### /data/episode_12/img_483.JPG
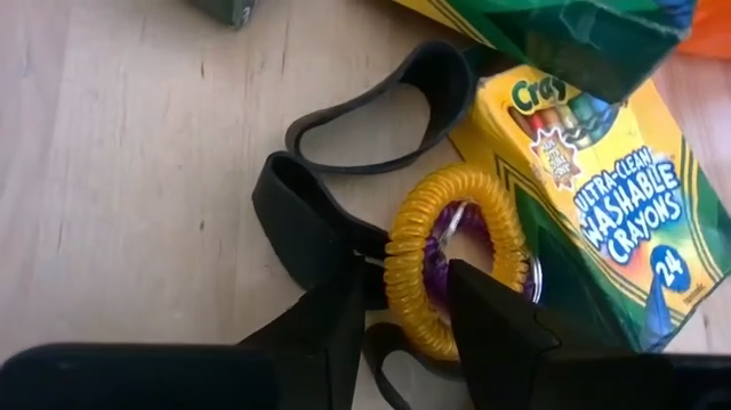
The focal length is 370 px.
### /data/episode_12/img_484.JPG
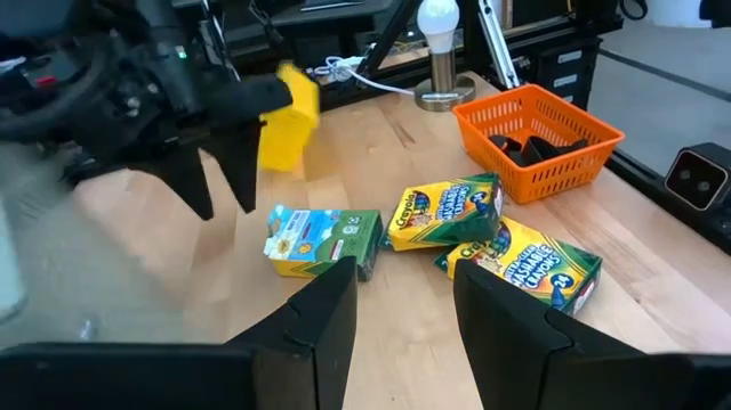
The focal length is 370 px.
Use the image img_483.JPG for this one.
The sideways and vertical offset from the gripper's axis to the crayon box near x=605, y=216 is 0.07 m to the right and 0.01 m up.
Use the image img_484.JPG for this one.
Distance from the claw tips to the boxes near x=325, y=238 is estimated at 0.25 m.
